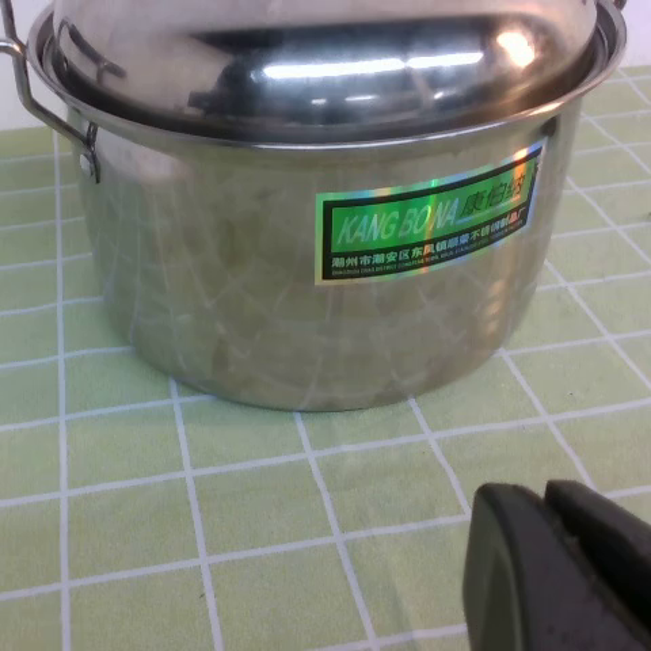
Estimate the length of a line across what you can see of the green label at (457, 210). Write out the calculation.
Real size ≈ 8.0 cm
Edges: (316, 244), (534, 193)
Apparent size = sqrt((534 - 316)^2 + (244 - 193)^2) = 224 px
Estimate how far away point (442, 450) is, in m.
0.311
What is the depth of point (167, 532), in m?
0.290
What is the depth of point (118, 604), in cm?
26.9
